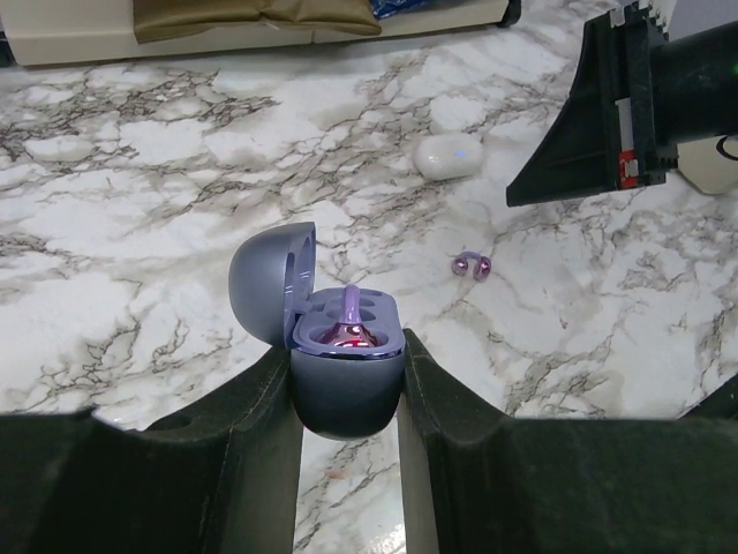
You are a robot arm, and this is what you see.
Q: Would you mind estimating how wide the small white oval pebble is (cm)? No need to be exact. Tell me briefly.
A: 4 cm or so.
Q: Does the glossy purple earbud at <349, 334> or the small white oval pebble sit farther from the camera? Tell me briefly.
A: Farther: the small white oval pebble
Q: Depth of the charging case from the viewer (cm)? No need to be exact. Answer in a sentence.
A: The depth is 9 cm.
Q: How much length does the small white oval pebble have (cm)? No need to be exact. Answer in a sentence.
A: My estimate is 6 cm.
